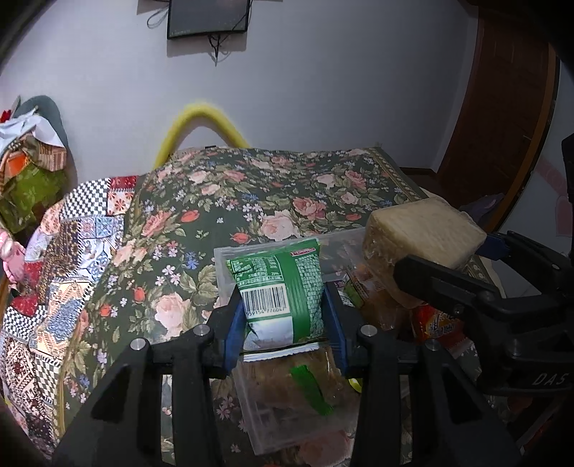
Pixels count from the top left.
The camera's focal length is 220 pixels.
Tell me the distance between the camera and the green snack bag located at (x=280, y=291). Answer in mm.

102 mm

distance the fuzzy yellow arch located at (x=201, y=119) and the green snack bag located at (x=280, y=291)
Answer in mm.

1217 mm

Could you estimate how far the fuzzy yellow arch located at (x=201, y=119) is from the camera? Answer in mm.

1024 mm

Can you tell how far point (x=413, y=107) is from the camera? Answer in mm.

1334 mm

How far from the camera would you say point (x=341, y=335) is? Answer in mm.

77 mm

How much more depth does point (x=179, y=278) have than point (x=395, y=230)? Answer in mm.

123 mm

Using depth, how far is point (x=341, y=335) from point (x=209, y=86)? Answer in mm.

1247 mm

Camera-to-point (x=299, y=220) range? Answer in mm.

321 mm

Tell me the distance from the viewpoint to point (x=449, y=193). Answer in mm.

1710 mm

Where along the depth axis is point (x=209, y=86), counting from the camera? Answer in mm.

925 mm

